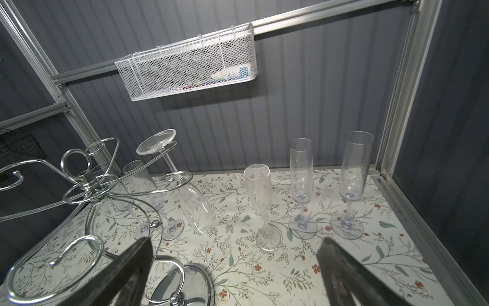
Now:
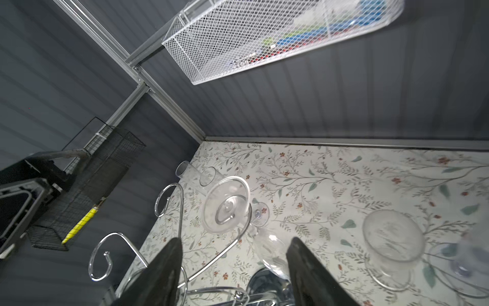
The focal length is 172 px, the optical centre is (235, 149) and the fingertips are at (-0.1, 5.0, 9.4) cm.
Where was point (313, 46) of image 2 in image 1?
[219, 84]
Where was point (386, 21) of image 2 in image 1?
[249, 78]
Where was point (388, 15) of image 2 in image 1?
[250, 76]
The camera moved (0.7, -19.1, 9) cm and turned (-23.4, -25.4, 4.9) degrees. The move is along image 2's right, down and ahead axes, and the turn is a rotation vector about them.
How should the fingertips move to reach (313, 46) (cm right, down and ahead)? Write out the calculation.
Same point in image 1: (219, 84)
Lens distortion: small
Corrected for the turn = (219, 84) rotated by (23.4, 25.4, -4.9) degrees = (295, -28)
Parallax in y = -28 - 46 = -74 px
Pixels from centre = -28 - 149 = -177 px
Depth = (focal length * move down - pixels from centre * move ahead) / parallax = (172 * (-19.1) - (-177) * 9) / (-74) = (-3285.2 - (-1593)) / (-74) = -1692.2 / (-74) = 22.9 cm
Right of the camera: about 10.6 cm
Down from the camera: about -12.8 cm
Offset = (right, down, depth) - fingertips = (10.6, -12.8, 22.9) - (-0.1, 5.0, 9.4) = (10.7, -17.8, 13.5) cm
Between the fingers? no
